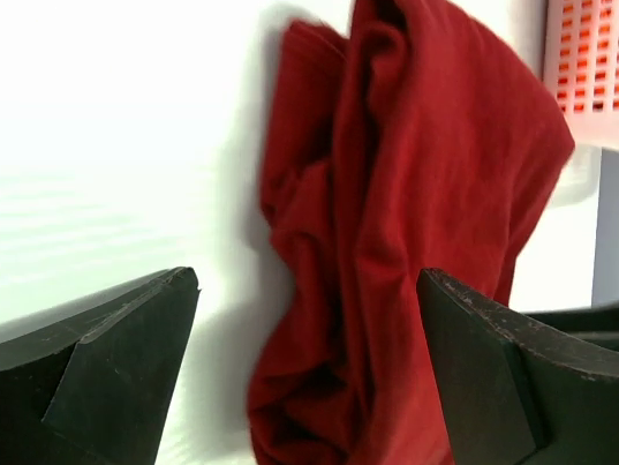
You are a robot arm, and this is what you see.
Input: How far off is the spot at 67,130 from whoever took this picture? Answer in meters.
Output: 0.121 m.
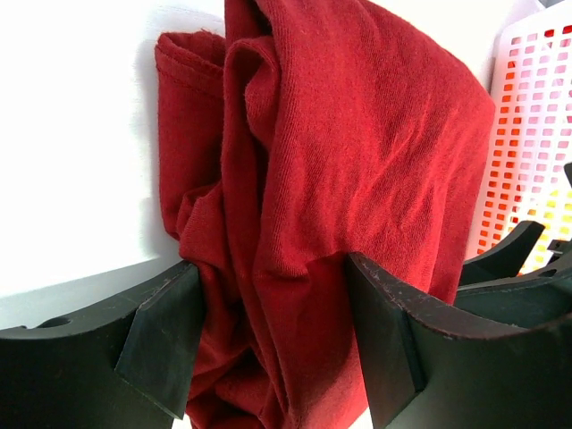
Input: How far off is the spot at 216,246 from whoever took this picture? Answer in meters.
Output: 0.118 m.
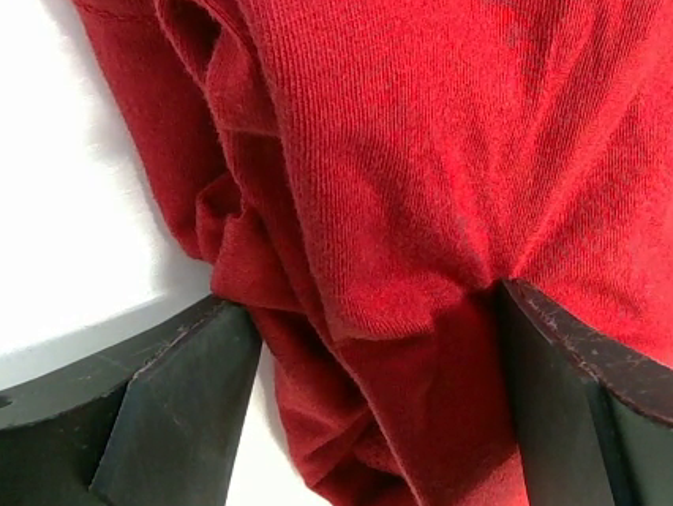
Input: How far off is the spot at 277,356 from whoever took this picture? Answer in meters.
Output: 0.132 m.
